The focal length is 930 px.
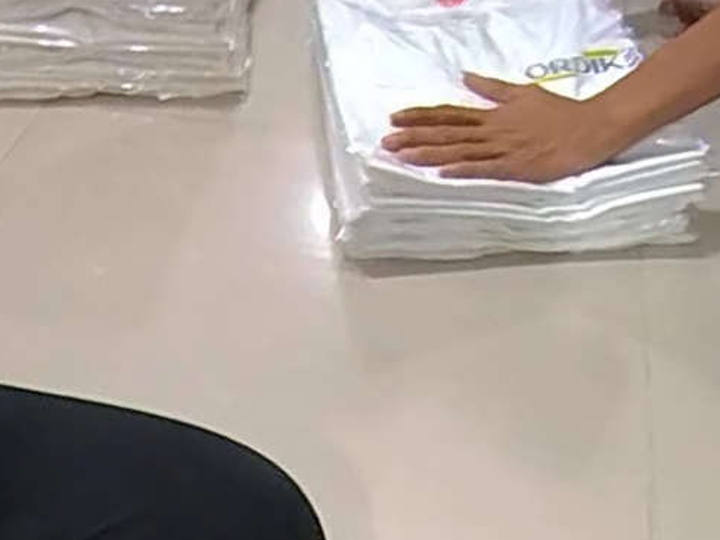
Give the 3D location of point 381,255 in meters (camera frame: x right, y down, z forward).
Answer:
(0.017, -0.012, 0.789)

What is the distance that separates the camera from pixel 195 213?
3.048 feet

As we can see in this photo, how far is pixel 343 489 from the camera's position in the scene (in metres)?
0.654

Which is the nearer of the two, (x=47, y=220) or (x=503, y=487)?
(x=503, y=487)

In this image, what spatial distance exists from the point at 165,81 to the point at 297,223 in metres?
0.218

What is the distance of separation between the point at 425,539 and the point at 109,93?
1.847 feet

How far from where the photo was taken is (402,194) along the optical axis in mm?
747

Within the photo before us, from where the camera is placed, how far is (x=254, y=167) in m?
0.917

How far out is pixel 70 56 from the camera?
91.0cm

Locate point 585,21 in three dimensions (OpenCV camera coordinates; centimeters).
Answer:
(21.0, -23.5, 90.3)

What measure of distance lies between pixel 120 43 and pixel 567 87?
1.427ft

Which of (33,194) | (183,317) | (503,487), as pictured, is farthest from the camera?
(33,194)

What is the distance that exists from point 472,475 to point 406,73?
36.8 cm

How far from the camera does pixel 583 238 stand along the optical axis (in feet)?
2.578

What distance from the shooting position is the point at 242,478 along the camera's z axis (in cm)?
48.0

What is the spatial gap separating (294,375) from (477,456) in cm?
15.4

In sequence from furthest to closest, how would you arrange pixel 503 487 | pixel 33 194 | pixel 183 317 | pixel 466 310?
pixel 33 194, pixel 183 317, pixel 466 310, pixel 503 487

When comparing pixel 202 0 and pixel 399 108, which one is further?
pixel 202 0

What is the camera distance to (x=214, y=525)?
0.446 m

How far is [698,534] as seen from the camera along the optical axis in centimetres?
62.3

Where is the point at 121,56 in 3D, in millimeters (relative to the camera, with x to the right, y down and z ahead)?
(-244, -220, 925)

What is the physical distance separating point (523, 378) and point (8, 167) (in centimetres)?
56.6

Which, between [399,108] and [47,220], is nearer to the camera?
[399,108]
